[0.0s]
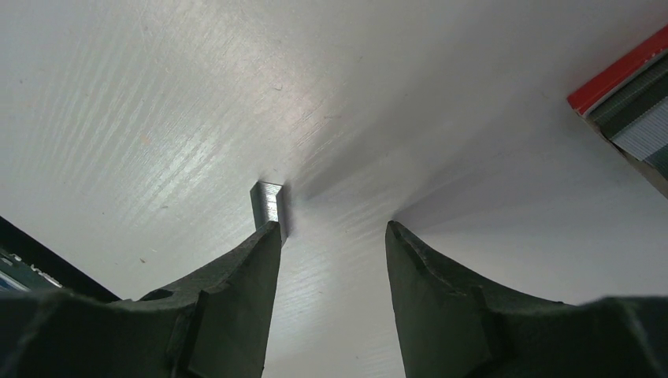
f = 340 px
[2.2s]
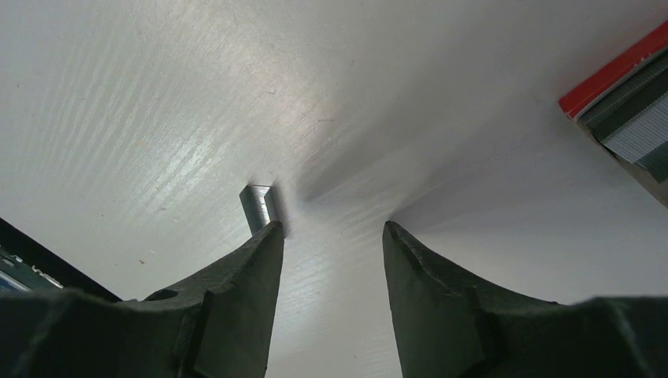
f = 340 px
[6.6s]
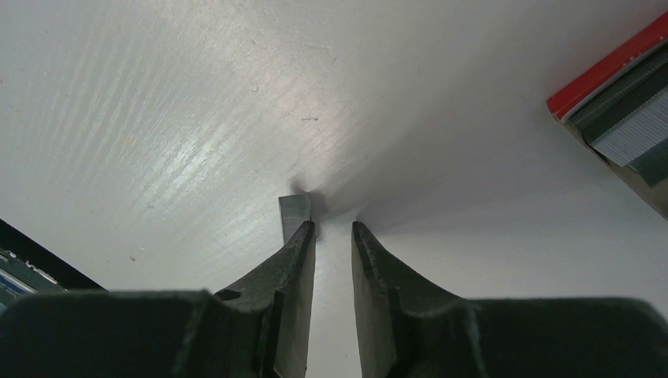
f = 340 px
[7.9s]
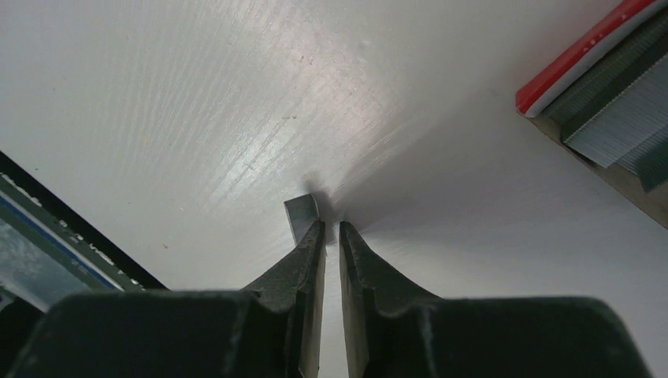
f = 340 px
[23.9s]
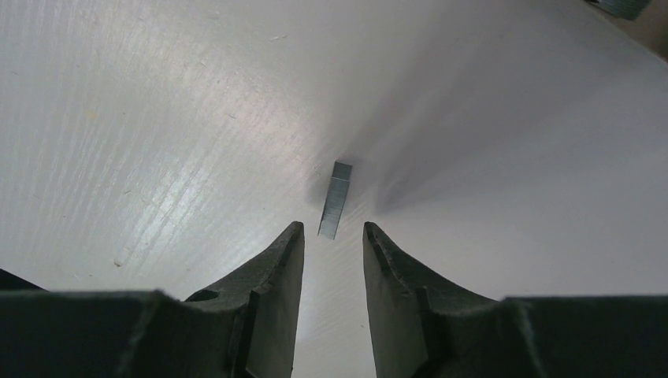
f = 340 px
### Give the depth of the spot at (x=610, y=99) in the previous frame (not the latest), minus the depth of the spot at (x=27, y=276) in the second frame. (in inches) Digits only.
-8.0

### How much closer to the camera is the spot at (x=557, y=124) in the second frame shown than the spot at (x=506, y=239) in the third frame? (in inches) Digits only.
1.0

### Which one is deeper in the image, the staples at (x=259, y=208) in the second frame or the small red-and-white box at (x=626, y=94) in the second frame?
staples

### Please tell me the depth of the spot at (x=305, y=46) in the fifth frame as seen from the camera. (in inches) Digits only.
4.7

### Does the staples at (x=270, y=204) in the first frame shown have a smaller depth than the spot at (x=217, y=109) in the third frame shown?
No.

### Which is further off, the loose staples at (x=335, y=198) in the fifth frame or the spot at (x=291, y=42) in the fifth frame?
loose staples at (x=335, y=198) in the fifth frame

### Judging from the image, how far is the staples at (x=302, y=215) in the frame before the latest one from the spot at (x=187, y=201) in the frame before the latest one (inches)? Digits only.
3.2

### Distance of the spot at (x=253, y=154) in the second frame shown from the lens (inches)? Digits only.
5.8

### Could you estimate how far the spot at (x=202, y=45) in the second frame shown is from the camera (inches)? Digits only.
4.8

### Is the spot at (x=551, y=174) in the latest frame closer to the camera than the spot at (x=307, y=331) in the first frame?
Yes.

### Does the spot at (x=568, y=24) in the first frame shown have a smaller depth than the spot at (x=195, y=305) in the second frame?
No.

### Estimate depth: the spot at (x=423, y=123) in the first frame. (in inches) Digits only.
4.7

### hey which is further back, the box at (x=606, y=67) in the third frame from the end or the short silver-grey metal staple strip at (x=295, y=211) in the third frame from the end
short silver-grey metal staple strip

